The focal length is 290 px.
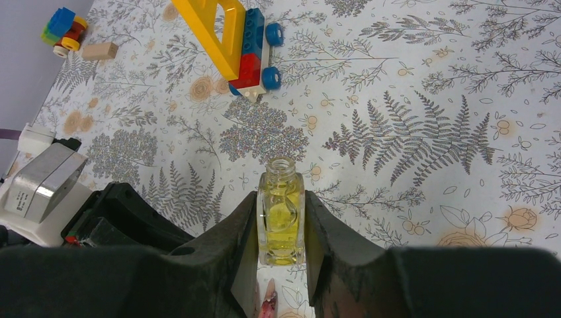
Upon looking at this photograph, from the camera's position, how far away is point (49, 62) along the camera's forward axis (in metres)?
0.620

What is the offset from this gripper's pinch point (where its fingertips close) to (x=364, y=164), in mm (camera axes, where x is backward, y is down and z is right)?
(-145, -16, 84)

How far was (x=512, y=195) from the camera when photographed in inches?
9.45

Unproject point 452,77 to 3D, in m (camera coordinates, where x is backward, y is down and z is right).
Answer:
(-0.283, -0.085, 0.169)

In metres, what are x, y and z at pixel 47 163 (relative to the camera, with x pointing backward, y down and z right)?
(-0.190, 0.001, -0.158)

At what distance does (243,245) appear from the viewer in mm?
83

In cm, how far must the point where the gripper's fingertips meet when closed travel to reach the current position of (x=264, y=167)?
18.9

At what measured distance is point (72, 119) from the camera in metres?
0.509

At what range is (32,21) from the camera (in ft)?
1.902

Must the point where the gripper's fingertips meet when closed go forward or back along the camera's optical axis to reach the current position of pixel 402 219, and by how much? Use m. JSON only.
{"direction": "forward", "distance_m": 0.118}

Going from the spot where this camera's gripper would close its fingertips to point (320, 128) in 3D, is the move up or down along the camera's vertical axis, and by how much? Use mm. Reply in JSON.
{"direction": "up", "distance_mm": 56}

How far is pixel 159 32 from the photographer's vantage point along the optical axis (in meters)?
0.478

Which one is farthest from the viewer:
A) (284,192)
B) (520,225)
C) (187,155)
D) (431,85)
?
(187,155)

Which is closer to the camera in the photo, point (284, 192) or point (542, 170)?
point (284, 192)

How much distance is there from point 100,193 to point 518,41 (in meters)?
0.412

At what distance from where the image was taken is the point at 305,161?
1.047 ft

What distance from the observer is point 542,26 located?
26.5cm

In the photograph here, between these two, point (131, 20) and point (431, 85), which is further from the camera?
point (131, 20)

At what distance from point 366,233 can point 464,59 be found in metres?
0.199

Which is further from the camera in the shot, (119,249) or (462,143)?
(462,143)

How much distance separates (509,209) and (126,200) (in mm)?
327

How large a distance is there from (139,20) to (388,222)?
1.745ft

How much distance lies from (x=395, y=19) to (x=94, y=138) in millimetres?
481

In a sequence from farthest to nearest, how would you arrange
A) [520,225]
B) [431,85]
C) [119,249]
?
[431,85] → [520,225] → [119,249]

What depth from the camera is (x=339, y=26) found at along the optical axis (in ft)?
1.144

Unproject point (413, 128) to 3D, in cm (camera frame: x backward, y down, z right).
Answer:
(-28.4, -3.3, 13.0)

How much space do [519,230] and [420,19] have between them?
231 millimetres
